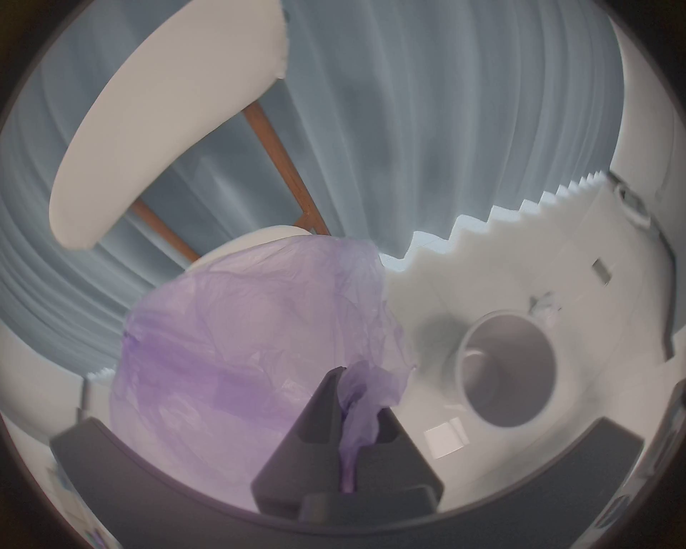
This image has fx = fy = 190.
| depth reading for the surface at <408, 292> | 64 cm |
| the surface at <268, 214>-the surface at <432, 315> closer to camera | the surface at <268, 214> |
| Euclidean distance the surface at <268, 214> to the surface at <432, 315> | 58 cm |
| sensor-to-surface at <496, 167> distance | 47 cm |
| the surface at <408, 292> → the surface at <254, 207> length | 56 cm |
